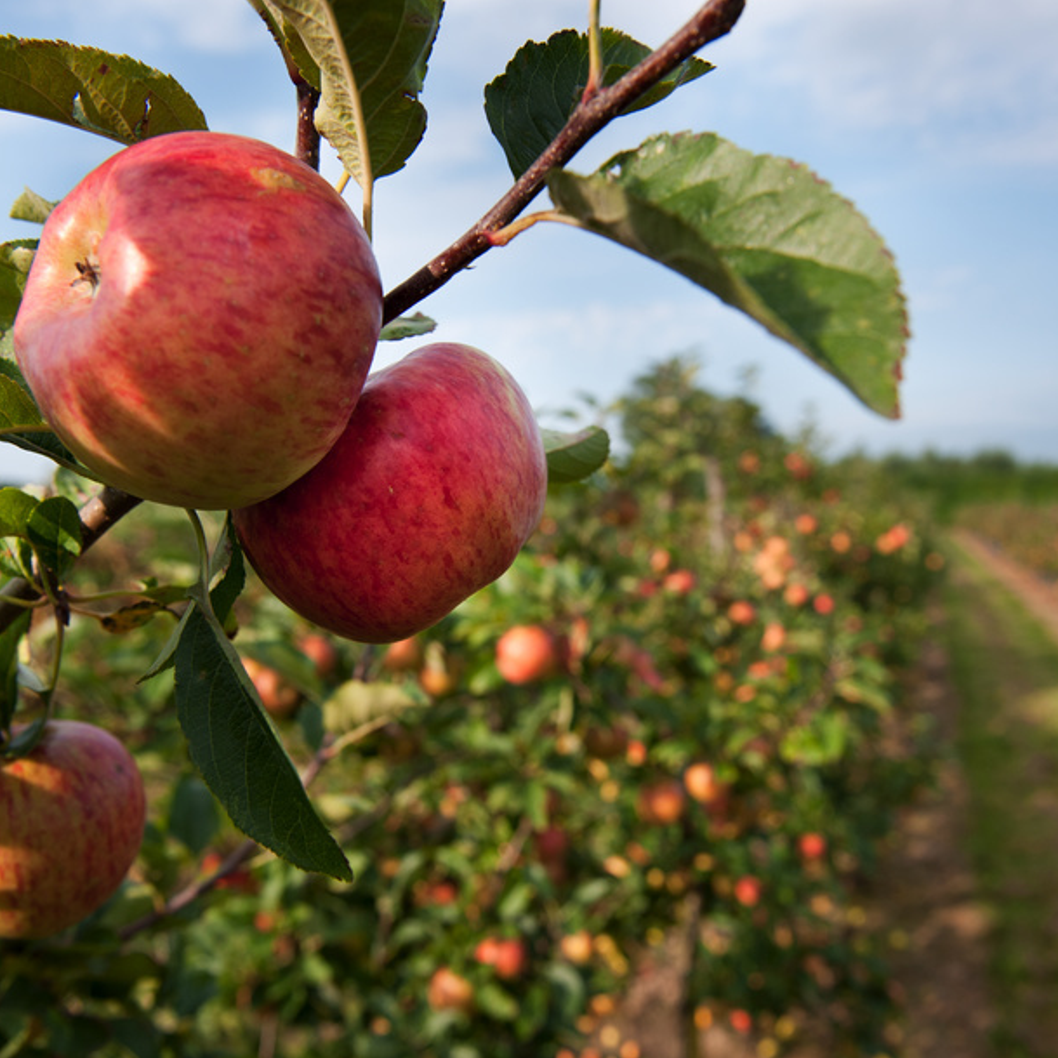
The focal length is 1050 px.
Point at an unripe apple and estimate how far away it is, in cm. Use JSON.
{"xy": [198, 320], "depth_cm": 20.5}
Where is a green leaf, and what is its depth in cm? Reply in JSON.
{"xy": [758, 249], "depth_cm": 18.4}
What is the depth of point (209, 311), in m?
0.206
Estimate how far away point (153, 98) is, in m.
0.243
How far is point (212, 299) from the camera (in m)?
0.206
